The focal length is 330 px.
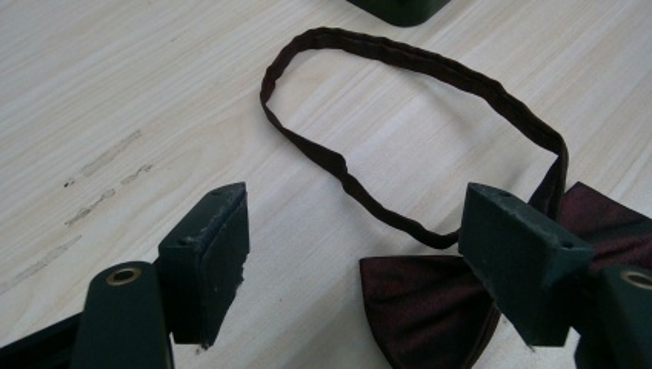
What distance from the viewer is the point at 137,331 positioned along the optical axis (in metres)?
0.052

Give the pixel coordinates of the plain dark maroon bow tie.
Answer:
(439, 306)

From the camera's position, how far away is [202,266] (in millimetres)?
68

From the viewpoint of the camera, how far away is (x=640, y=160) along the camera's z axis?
0.529ft

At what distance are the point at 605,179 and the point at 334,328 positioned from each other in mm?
146

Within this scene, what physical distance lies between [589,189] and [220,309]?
0.161m

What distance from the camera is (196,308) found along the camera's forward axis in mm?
70

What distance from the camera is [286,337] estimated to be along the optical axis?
14.1 cm

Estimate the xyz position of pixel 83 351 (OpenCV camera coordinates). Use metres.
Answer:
(-0.036, 0.025, 0.049)

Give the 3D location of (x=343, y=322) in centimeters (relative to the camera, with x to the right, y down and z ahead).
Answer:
(0.7, 5.8, 14.2)

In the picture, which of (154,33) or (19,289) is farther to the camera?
(154,33)

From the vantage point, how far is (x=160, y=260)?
0.068 metres

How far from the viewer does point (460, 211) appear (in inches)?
6.26

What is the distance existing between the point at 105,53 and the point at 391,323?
0.827ft

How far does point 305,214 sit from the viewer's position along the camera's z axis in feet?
0.539

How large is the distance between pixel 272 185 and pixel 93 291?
0.114 m

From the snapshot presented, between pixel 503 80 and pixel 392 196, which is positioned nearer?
pixel 392 196

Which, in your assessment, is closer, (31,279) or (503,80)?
(31,279)
